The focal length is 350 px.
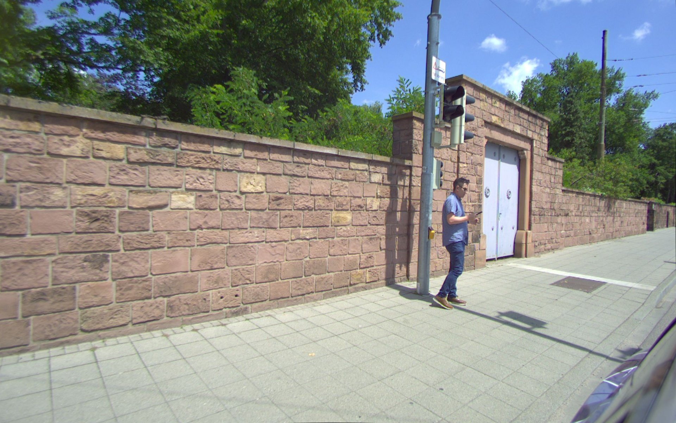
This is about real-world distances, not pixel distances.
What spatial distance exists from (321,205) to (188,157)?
1899 mm

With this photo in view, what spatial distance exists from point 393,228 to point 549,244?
712 cm

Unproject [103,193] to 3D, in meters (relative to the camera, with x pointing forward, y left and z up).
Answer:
(3.28, 2.16, 0.13)

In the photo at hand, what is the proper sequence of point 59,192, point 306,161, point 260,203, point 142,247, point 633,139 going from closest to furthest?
point 59,192, point 142,247, point 260,203, point 306,161, point 633,139

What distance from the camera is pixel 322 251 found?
5.02m

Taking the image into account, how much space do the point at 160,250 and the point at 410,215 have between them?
13.6ft

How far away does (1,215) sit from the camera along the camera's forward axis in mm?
2841

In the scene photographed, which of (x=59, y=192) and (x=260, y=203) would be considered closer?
(x=59, y=192)

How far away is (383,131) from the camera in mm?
7675

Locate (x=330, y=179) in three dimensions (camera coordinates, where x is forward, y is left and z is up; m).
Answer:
(5.07, 0.05, 0.39)

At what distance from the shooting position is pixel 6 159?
286cm

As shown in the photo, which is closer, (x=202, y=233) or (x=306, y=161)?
(x=202, y=233)

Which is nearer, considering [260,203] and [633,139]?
[260,203]

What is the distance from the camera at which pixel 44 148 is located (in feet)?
9.84

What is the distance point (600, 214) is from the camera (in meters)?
14.3

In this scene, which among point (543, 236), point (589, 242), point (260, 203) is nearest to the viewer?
point (260, 203)

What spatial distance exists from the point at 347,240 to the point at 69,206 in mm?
3413

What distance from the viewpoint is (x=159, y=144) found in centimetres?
361

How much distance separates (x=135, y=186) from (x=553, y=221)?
447 inches

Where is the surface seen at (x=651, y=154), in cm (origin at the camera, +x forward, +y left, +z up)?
(4794, -4357, 695)

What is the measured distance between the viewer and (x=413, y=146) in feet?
20.5

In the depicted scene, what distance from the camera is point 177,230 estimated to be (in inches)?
148

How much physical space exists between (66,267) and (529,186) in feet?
33.5
